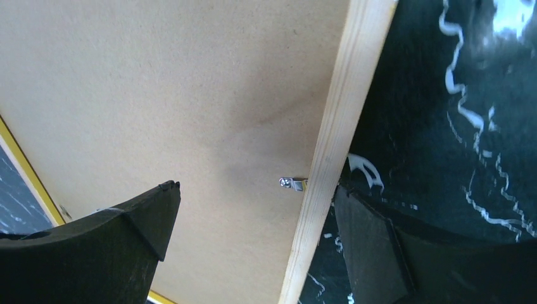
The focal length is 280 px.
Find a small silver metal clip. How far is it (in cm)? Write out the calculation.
Location: (297, 183)
Endpoints: (280, 183), (307, 185)
Size in the image = sqrt((307 - 280)^2 + (185 - 183)^2) = 27 px
True size: about 1.7 cm
Distance from the camera = focal length * true size / size in the image = 280 * 1.7 / 27 = 17.6 cm
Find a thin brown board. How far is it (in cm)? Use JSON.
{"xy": [370, 14], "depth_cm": 10.4}
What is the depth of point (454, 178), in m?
0.133
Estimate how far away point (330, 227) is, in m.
0.188
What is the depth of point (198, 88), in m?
0.161
